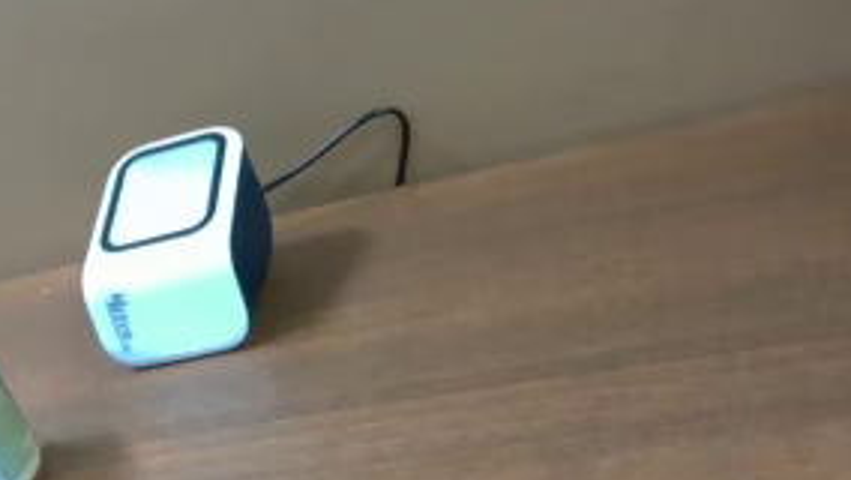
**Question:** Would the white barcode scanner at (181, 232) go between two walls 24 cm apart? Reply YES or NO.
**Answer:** YES

